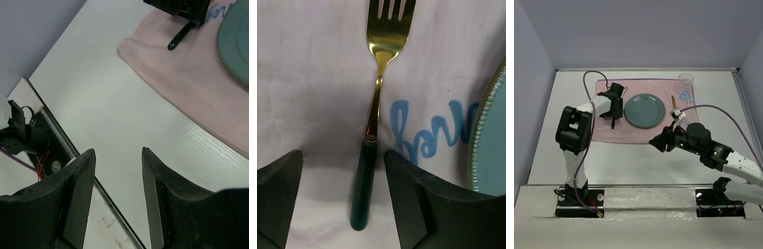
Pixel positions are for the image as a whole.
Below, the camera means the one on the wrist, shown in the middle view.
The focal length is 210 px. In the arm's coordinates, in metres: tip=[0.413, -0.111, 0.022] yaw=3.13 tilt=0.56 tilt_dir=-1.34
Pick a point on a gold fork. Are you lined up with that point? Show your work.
Gold fork: pixel (378, 79)
Where the gripper would land: (342, 153)
Offset right in the image ≈ 0.024 m
Offset up in the image ≈ 0.052 m
Image right, in the arm's axes = (cos(yaw), sin(yaw)) = (cos(3.13), sin(3.13)) = (-1.000, 0.012)
Image up, in the arm's axes = (-sin(yaw), cos(yaw)) = (-0.012, -1.000)
Move = offset right × image right + offset up × image up = 0.024 × (-1.000, 0.012) + 0.052 × (-0.012, -1.000) = (-0.025, -0.052) m
Target = tip + move = (0.413, -0.111) + (-0.025, -0.052) = (0.388, -0.163) m
Distance to move = √((-0.025)² + (-0.052)²) = 0.058 m
Lined up (within 0.02 m)? 0.058 ≥ 0.02, so no
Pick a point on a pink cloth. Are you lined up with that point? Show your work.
Pink cloth: pixel (285, 79)
Where the gripper would land: (342, 153)
Offset right in the image ≈ -0.036 m
Offset up in the image ≈ 0.052 m
Image right, in the arm's axes = (cos(yaw), sin(yaw)) = (cos(3.13), sin(3.13)) = (-1.000, 0.012)
Image up, in the arm's axes = (-sin(yaw), cos(yaw)) = (-0.012, -1.000)
Move = offset right × image right + offset up × image up = -0.036 × (-1.000, 0.012) + 0.052 × (-0.012, -1.000) = (0.035, -0.052) m
Target = tip + move = (0.413, -0.111) + (0.035, -0.052) = (0.448, -0.163) m
Distance to move = √(0.035² + (-0.052)²) = 0.063 m
Lined up (within 0.02 m)? 0.063 ≥ 0.02, so no
